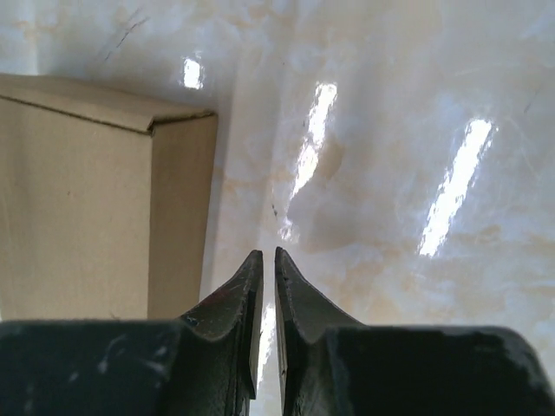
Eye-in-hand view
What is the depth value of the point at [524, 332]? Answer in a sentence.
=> Its depth is about 15.8 centimetres.
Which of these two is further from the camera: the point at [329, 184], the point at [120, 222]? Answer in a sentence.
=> The point at [329, 184] is deeper.
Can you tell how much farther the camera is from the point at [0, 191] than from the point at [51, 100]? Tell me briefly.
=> Looks like 2.5 centimetres.
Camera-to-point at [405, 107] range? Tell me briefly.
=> Estimated at 13.9 centimetres.
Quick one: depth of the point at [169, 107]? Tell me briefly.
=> Close to 15.1 centimetres.
